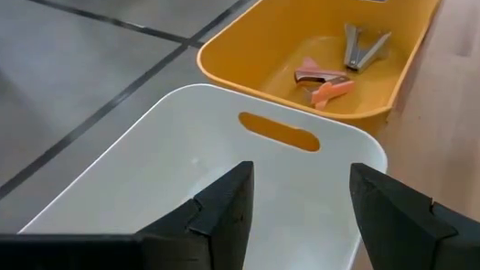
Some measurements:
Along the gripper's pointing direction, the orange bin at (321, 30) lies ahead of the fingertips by 281 mm.
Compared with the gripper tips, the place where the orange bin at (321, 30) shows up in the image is higher.
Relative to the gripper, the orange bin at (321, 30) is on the right.
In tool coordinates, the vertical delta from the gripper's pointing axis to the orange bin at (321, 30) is 46 mm up.
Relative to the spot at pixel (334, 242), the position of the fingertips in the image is higher.
